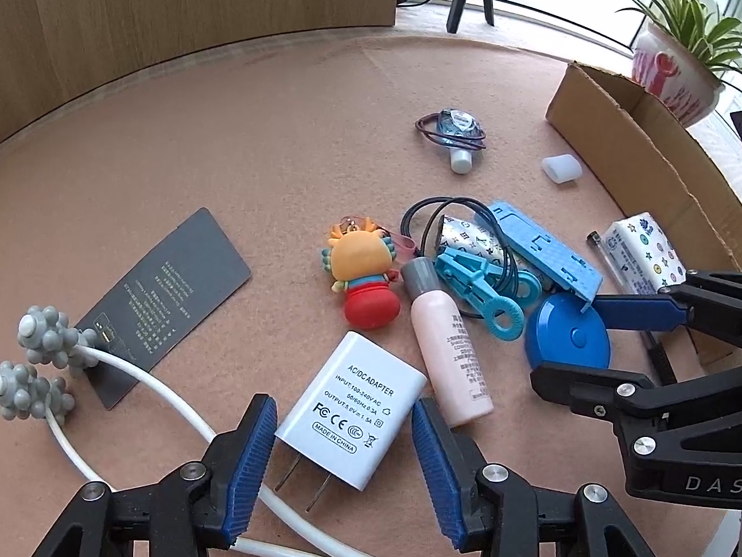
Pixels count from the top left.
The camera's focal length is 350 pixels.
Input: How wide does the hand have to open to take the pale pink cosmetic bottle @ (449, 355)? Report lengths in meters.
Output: 0.020 meters
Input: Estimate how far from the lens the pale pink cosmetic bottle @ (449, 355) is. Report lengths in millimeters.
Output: The pale pink cosmetic bottle @ (449, 355) sits about 129 millimeters away.
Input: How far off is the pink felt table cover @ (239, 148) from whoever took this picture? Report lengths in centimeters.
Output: Depth: 19.6 centimeters.
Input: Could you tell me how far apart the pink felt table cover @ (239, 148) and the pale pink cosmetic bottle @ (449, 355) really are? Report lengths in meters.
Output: Best guess: 0.170 meters.
